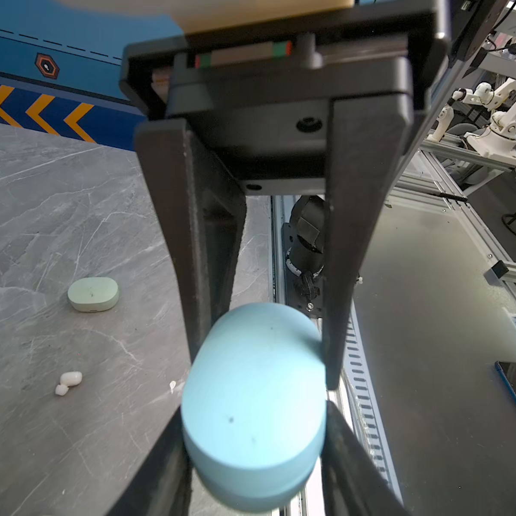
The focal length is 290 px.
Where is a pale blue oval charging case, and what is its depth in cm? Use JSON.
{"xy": [253, 403], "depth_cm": 7.7}
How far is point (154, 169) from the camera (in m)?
0.094
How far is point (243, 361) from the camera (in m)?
0.087
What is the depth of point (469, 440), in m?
0.392
